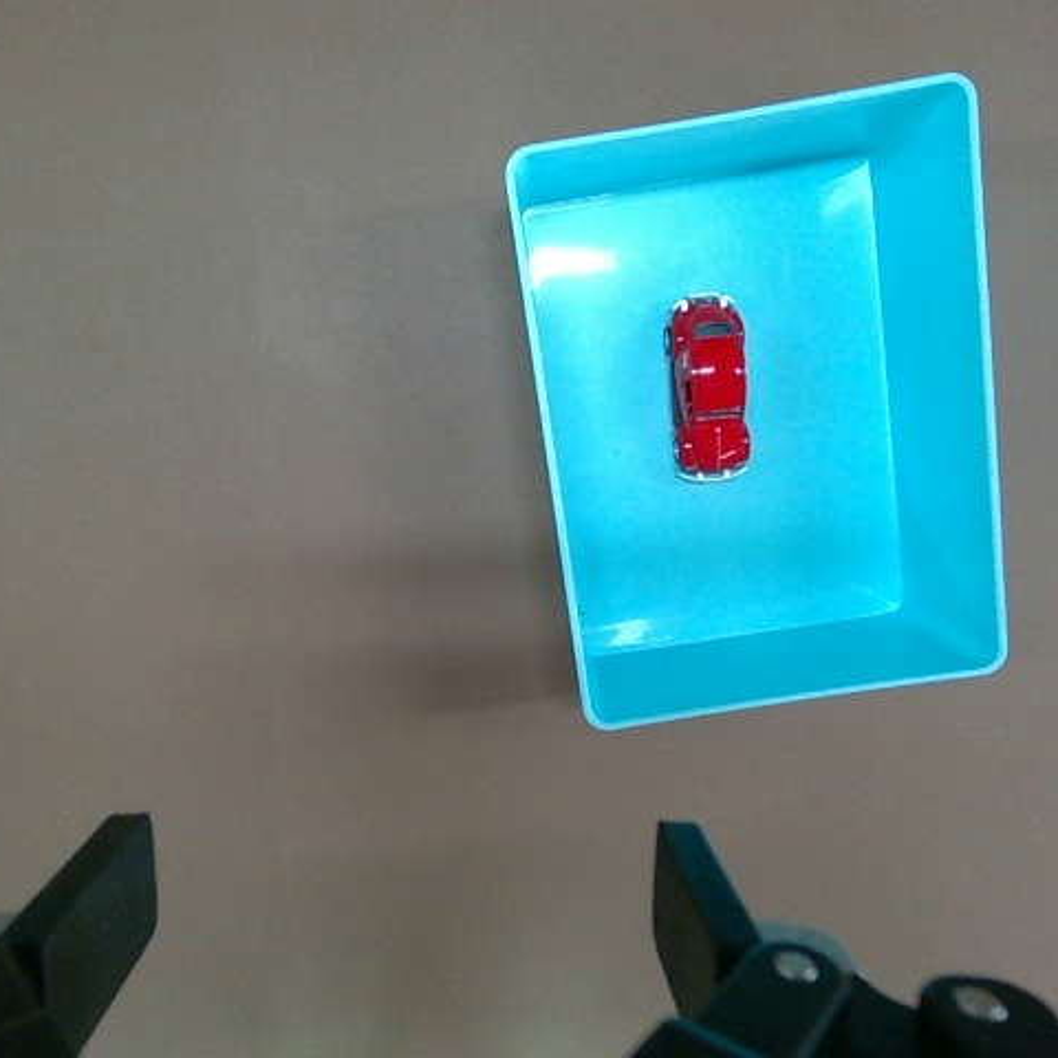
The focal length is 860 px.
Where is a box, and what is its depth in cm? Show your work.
Location: (937, 373)
Opposite edges: (735, 113), (823, 695)
Apparent size = √((823 − 735)² + (695 − 113)²) = 589 px
True size ≈ 32.3 cm
Depth = focal length × true size ÷ apparent size = 860 × 32.3 ÷ 589 = 47.2 cm
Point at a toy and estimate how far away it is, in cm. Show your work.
Location: (708, 389)
Opposite edges: (704, 296), (716, 472)
Apparent size = √((716 − 704)² + (472 − 296)²) = 176 px
True size ≈ 10.8 cm
Depth = focal length × true size ÷ apparent size = 860 × 10.8 ÷ 176 = 52.8 cm
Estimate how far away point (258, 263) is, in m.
0.542
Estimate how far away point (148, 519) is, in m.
0.570
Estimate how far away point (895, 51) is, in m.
0.516
